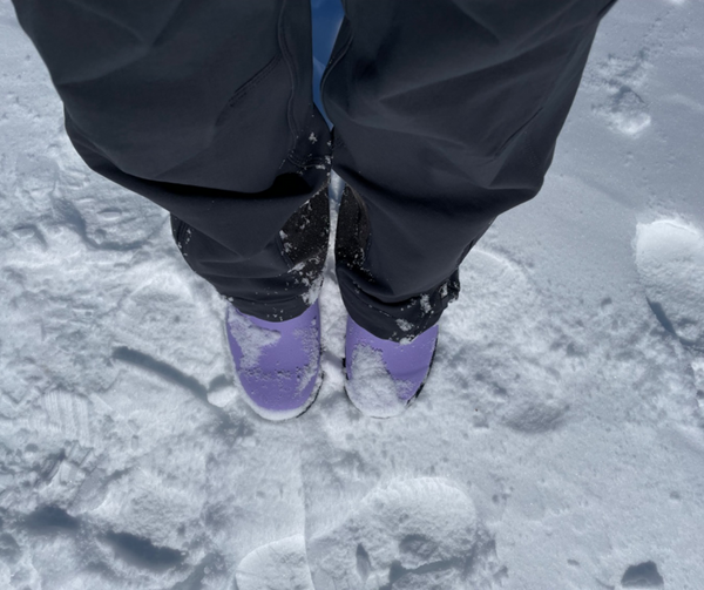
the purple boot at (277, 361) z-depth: 776 mm
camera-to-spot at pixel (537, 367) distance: 804 mm
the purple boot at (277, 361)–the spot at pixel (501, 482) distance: 289 mm
